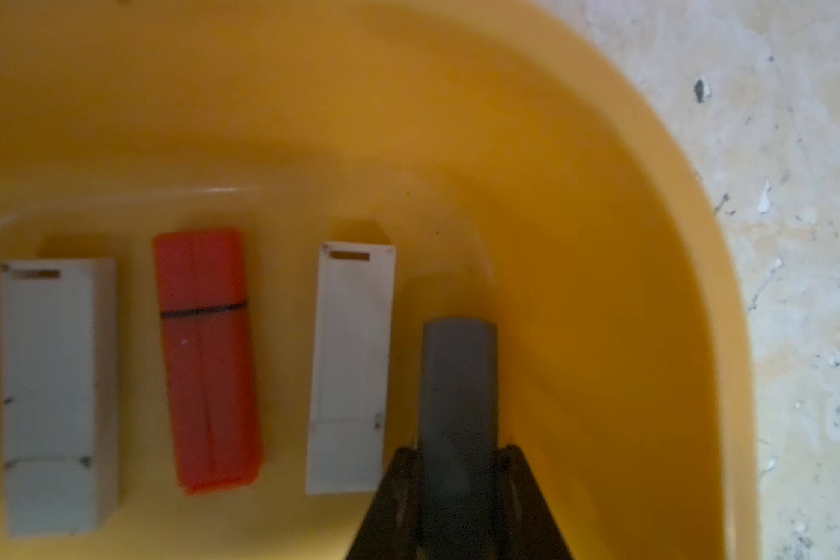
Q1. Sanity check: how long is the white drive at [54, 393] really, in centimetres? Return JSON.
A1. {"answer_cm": 5.5}

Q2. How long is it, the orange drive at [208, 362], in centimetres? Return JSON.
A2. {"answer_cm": 5.5}

